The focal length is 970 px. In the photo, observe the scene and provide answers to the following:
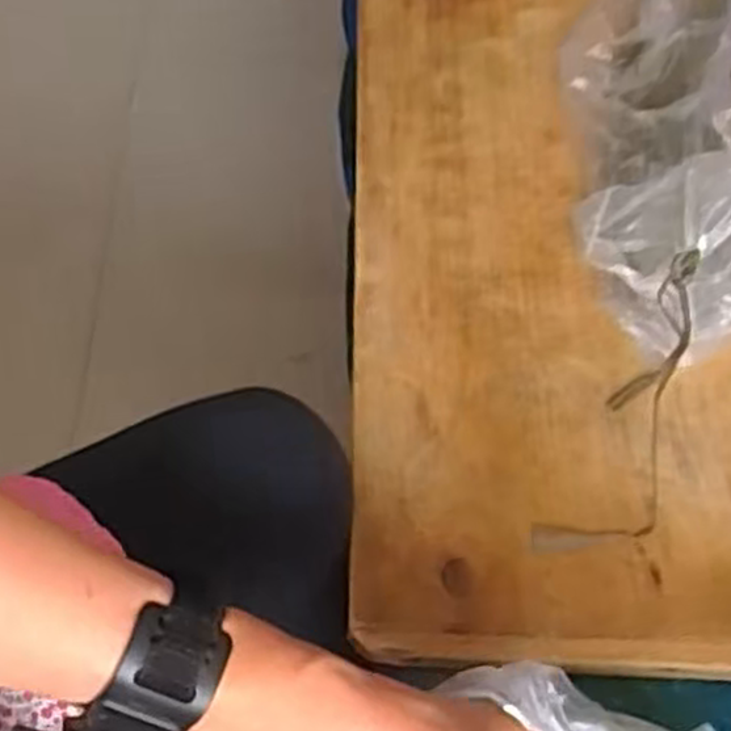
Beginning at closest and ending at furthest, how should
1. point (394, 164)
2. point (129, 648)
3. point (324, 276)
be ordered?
point (129, 648)
point (394, 164)
point (324, 276)

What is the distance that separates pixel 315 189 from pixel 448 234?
3.322 ft

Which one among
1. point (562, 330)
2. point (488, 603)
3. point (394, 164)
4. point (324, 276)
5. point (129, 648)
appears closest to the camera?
point (129, 648)

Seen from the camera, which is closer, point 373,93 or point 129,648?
point 129,648

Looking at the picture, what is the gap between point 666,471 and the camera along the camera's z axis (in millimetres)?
599

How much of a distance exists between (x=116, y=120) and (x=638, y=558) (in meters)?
1.225

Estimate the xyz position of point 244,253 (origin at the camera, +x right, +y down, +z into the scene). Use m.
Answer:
(-0.203, -0.178, 1.674)

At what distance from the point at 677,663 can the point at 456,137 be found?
0.409 meters

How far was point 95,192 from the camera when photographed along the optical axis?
5.152 ft

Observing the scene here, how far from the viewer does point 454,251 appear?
2.253 ft

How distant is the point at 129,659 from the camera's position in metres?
0.324

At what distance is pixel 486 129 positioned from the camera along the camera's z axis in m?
0.752

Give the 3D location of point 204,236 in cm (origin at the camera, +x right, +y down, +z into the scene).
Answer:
(-27.1, -20.6, 167.9)

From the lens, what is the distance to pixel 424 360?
636mm

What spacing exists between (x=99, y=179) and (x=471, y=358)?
3.545ft

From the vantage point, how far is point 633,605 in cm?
54.5

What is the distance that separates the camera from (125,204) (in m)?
1.591

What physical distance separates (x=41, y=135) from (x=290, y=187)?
0.404 m

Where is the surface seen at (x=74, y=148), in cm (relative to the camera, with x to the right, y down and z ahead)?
(-44.2, -31.8, 153.8)

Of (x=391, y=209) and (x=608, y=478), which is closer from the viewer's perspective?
(x=608, y=478)

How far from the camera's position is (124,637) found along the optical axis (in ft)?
1.069

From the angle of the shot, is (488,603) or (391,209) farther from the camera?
(391,209)

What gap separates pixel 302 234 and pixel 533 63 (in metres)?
0.909
